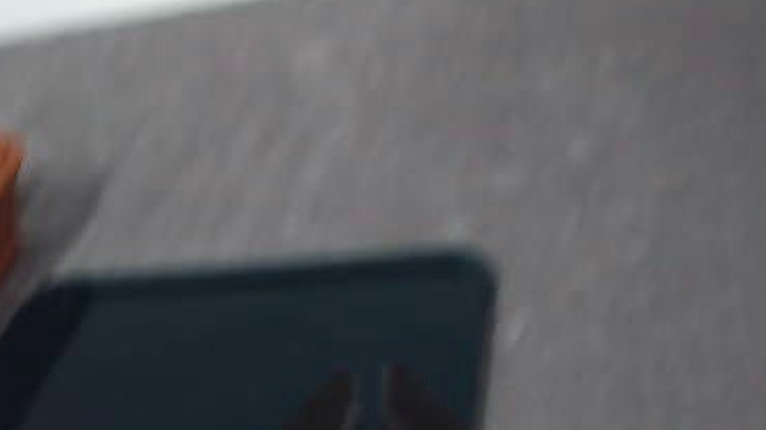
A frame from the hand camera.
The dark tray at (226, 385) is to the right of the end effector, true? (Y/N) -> N
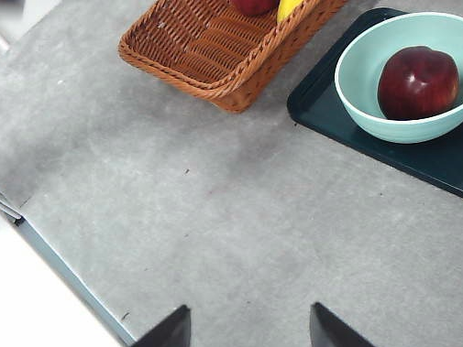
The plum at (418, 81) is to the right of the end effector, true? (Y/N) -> Y
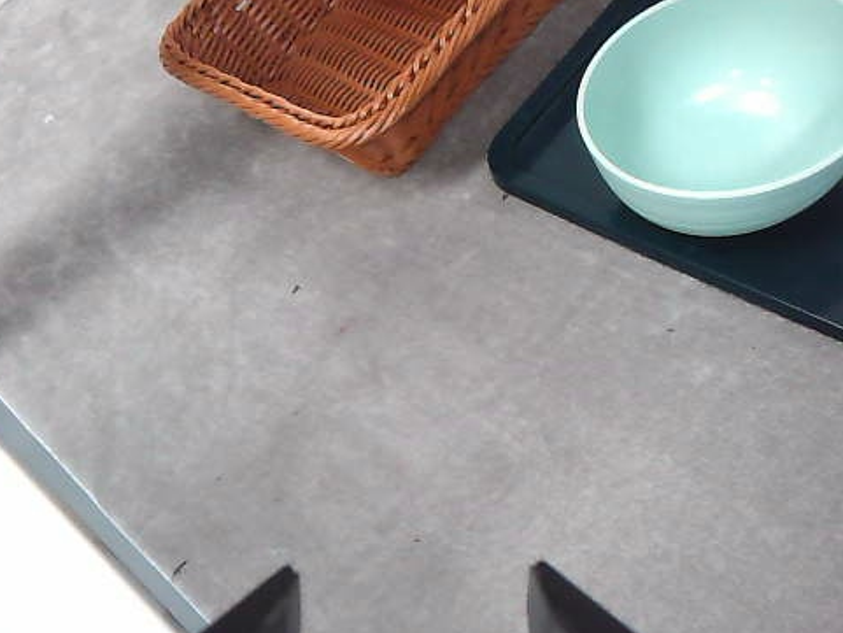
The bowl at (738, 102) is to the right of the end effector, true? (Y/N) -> Y
